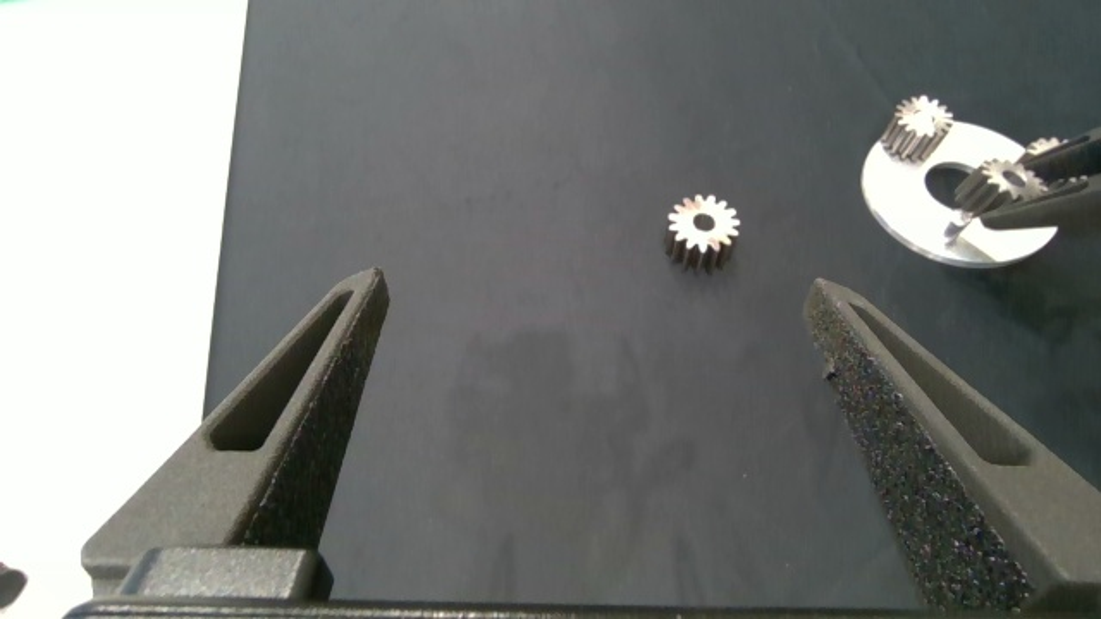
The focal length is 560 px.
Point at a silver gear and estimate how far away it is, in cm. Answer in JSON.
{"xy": [1000, 183], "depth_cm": 34.0}
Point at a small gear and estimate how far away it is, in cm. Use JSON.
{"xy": [701, 232], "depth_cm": 39.6}
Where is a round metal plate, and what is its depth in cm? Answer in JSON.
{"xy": [916, 217], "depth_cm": 42.3}
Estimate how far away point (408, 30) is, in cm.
58.0
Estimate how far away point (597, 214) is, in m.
0.450
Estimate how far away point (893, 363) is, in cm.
9.6
